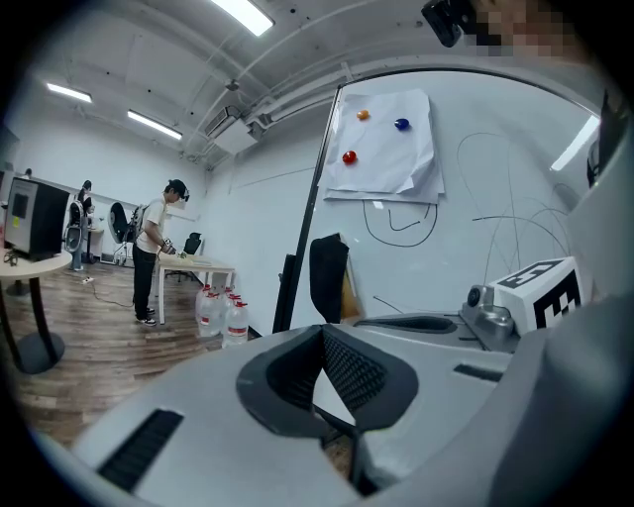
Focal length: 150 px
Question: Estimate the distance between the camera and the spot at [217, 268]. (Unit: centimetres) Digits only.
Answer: 188.2

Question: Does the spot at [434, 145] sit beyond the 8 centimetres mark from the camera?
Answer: yes

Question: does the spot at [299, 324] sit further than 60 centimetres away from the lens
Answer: no

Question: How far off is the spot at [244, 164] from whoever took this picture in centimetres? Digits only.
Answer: 243.8

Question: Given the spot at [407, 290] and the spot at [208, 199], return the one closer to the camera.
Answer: spot at [407, 290]

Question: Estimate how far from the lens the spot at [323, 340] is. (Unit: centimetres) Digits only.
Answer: 9.6

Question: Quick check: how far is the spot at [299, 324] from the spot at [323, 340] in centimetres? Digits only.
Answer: 21.5

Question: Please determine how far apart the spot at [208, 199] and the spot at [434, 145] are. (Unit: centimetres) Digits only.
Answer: 441.0

